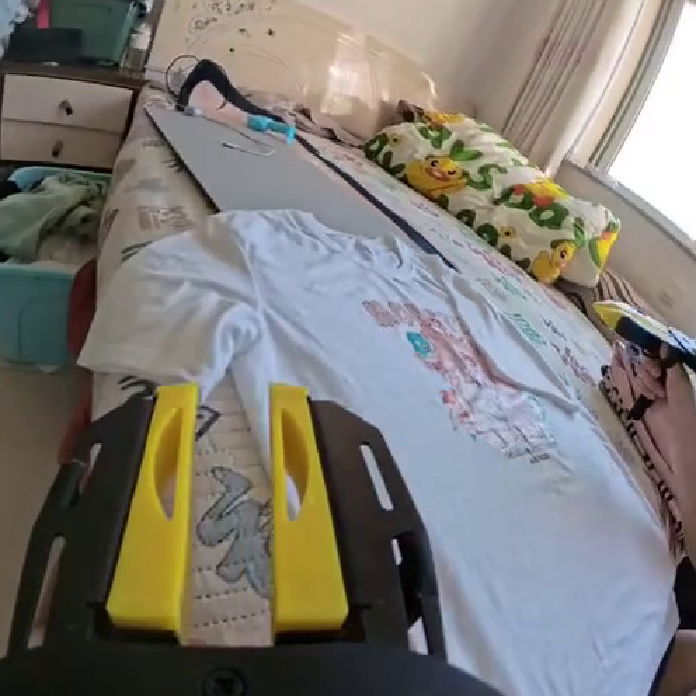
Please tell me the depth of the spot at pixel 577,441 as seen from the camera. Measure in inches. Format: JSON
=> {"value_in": 20.3}
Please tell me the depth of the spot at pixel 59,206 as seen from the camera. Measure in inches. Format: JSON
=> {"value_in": 25.8}
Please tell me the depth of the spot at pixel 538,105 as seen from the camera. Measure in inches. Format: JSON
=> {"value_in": 84.8}
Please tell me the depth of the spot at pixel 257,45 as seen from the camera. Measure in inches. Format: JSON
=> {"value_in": 70.6}
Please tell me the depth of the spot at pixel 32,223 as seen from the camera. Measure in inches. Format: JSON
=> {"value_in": 24.6}
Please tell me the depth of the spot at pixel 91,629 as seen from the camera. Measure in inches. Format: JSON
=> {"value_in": 1.8}
